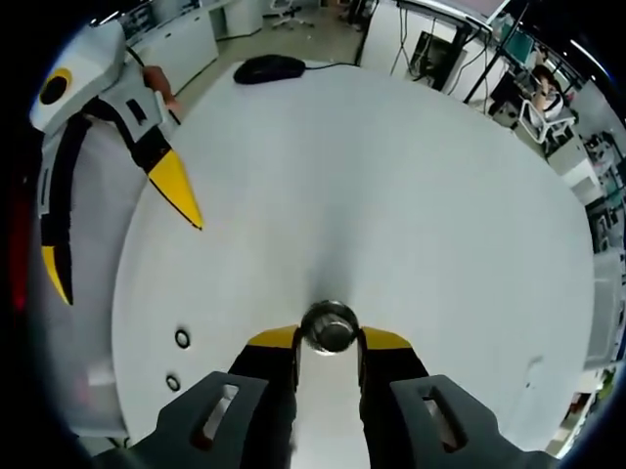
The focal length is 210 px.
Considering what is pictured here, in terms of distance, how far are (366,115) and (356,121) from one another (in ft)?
0.065

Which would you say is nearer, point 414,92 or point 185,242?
point 185,242

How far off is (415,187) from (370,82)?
0.646 feet

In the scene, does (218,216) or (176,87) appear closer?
(218,216)

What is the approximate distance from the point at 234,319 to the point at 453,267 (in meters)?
0.207

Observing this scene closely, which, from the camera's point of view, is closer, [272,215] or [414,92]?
[272,215]

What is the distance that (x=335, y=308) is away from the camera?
0.415 feet

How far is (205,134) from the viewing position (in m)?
0.208

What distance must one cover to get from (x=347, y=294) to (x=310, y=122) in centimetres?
19.0

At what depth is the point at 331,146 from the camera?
0.671 feet

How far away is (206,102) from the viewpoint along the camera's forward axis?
229 mm

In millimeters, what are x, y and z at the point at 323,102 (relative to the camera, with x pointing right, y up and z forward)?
(4, 176, 227)

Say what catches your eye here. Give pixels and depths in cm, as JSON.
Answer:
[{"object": "large washer", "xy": [330, 327], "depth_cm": 9.8}]

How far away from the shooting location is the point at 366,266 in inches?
6.70

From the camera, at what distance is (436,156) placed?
0.210 metres

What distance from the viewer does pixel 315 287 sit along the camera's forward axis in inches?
6.44

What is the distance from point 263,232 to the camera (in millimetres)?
175

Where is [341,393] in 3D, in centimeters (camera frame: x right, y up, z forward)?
(1.8, -13.0, 13.8)
